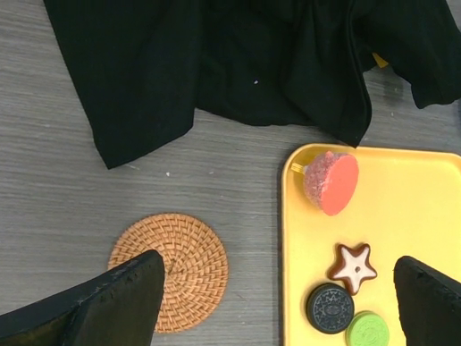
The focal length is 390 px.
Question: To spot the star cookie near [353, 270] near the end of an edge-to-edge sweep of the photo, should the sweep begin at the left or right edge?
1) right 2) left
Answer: 2) left

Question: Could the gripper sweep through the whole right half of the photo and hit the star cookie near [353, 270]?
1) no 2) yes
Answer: 2) yes

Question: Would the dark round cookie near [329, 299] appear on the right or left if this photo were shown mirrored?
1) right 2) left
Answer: 2) left

